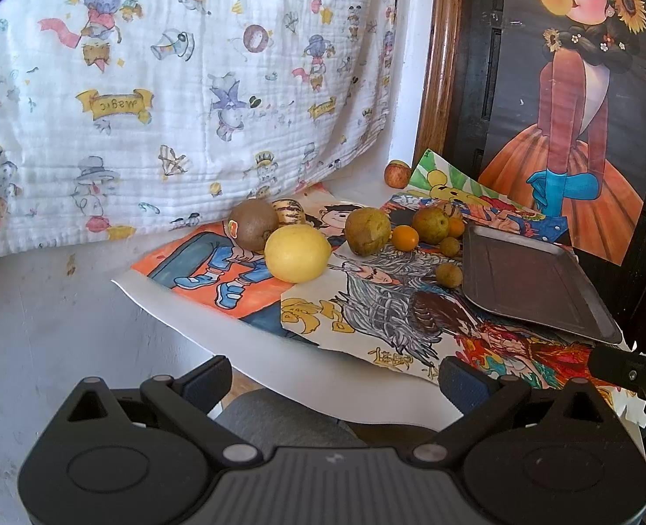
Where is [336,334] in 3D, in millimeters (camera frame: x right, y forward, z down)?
(9, 227, 51)

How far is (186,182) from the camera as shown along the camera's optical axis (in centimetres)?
29.5

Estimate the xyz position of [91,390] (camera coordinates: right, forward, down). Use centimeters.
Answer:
(-7.2, 7.5, 3.8)

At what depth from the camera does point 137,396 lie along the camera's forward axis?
0.270 ft

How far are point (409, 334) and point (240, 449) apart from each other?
0.20 metres

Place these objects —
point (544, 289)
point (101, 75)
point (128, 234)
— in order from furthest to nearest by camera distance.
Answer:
1. point (544, 289)
2. point (128, 234)
3. point (101, 75)

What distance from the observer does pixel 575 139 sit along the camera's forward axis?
723 millimetres

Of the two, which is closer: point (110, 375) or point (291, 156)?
point (110, 375)

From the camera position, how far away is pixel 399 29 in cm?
65.6

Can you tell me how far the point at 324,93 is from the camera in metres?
0.43

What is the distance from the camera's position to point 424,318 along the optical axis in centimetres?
25.8

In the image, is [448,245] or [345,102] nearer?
[448,245]

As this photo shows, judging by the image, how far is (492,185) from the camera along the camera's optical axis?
3.036ft

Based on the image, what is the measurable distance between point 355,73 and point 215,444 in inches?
24.56

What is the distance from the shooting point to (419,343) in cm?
22.5

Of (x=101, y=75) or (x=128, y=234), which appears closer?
(x=101, y=75)

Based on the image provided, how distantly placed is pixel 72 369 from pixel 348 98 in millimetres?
589

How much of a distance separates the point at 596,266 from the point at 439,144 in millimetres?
698

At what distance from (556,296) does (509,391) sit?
1.157 feet

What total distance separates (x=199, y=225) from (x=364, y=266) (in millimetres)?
189

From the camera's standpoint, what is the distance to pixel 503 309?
0.30 metres

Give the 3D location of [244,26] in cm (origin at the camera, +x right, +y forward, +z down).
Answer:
(-8.6, 27.1, -25.2)

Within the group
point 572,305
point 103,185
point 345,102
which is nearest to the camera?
point 103,185
